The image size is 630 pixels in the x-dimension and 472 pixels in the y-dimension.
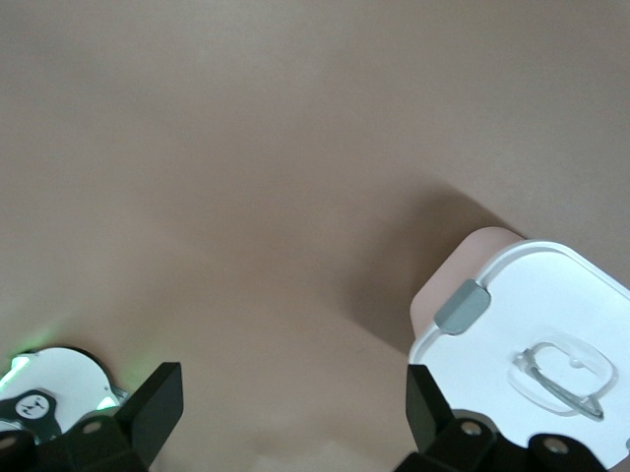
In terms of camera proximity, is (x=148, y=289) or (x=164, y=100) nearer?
(x=164, y=100)

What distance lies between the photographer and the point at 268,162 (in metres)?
0.529

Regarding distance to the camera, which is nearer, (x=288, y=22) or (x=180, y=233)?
(x=288, y=22)

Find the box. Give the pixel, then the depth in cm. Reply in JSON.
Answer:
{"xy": [532, 354], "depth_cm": 44.2}

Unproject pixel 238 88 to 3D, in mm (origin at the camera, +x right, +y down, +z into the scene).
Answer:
(-104, -199, 497)

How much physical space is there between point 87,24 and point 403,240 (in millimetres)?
505

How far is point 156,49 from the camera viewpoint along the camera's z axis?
484mm

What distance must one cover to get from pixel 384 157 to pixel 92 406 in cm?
60.9

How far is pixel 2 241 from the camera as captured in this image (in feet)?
1.911

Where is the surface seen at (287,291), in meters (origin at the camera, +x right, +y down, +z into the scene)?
(-0.047, 0.080, 0.596)

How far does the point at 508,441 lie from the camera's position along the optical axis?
10.6 centimetres

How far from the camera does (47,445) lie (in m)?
0.105

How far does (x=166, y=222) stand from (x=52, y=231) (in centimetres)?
18.0

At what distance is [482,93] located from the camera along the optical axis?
49.0cm

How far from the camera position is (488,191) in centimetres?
53.2

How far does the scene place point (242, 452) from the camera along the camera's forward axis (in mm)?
718

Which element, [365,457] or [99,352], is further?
[365,457]

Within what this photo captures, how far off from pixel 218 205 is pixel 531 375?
462 millimetres
